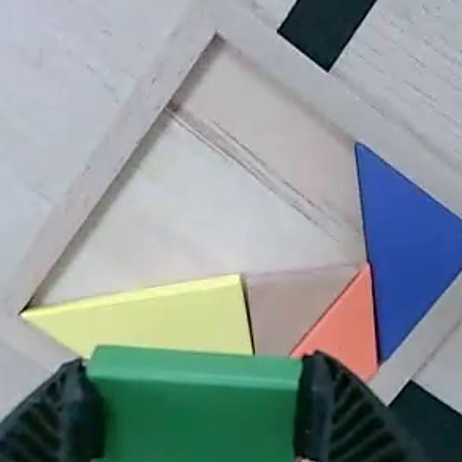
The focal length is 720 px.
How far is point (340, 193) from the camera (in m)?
0.214
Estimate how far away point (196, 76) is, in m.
0.204
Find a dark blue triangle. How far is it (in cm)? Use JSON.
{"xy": [412, 241], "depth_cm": 21.3}
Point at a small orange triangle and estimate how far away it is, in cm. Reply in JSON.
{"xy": [342, 331], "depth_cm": 21.8}
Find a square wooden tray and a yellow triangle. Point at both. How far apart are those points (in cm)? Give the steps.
Square wooden tray: at (114, 154), depth ≈ 20.8 cm
Yellow triangle: at (152, 314), depth ≈ 21.7 cm
Gap in the image plane ≈ 4.8 cm
Depth gap = 21.7 - 20.8 = 0.9 cm
Distance = √(gap in the image plane² + depth gap²) = √(4.8² + 0.9²) = 4.9 cm
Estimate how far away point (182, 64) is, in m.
0.202
